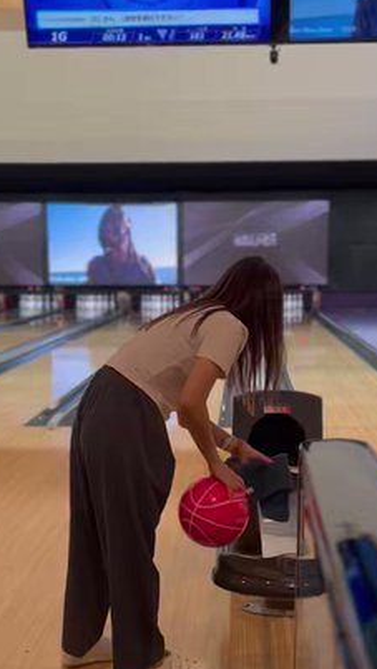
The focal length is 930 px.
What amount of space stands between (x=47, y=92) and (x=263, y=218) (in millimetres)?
5388

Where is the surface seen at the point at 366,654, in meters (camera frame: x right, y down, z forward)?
(0.13, 0.23, 0.64)

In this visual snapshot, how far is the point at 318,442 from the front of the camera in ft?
4.05

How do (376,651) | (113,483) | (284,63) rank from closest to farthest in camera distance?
(376,651) < (113,483) < (284,63)

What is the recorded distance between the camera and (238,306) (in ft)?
6.62

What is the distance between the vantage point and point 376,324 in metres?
12.5

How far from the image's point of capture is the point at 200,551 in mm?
3179

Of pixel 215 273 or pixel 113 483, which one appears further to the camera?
pixel 215 273

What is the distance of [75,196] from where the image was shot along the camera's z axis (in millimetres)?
13815

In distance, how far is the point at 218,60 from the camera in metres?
8.16

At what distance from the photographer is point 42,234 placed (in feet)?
45.4

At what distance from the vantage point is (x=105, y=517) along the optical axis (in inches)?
78.0

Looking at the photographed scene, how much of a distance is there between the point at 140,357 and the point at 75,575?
0.54 m

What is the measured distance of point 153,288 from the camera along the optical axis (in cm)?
1374

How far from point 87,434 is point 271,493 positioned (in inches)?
40.6

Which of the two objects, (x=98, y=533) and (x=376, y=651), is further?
(x=98, y=533)

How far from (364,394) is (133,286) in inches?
302

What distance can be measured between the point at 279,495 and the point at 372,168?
9968mm

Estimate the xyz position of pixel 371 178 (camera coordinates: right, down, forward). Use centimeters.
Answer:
(249, -211, 1283)

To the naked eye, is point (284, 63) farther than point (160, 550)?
Yes

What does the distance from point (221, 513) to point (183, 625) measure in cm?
47

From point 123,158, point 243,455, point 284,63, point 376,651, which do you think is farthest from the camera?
point 123,158

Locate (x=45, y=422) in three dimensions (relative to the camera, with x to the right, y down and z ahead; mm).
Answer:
(-844, 521, 5477)
